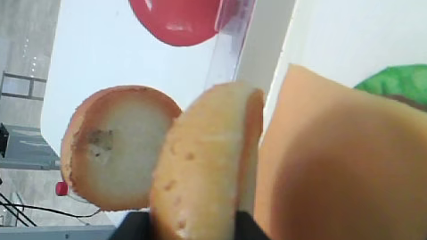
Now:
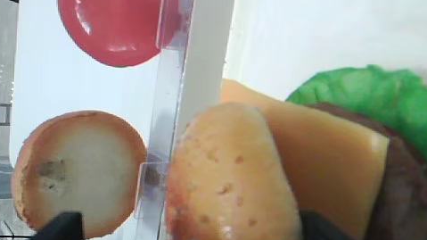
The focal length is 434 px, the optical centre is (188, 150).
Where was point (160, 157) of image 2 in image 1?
hidden
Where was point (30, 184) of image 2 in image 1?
[79, 149]
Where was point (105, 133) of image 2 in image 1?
[153, 109]
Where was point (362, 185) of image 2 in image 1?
out of view
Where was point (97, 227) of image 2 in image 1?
[134, 199]
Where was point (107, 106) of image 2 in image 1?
[149, 85]
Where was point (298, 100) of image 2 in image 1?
[366, 90]
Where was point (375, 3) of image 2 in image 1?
out of view
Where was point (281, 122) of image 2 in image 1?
[352, 110]
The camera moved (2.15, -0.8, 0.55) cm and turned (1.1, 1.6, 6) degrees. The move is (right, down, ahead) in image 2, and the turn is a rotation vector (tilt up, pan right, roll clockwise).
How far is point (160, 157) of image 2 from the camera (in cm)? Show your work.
Match in image 1: hidden, so can't triangulate
Depth ≈ 28.9 cm
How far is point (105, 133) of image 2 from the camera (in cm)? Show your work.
Match in image 1: (153, 109)
Lens distortion: small
Without the rotation = (153, 109) rotated by (-1.1, -1.6, -6) degrees = (137, 122)
Parallax in x = 137 - 105 = 32 px
Pixels from centre = 137 - 188 = -51 px
Depth = (focal length * move right - pixels from centre * move ahead) / parallax = (434 * 2.15 - (-51) * 0.55) / 32 = (933.1 - (-28.05)) / 32 = 961.15 / 32 = 30.0 cm
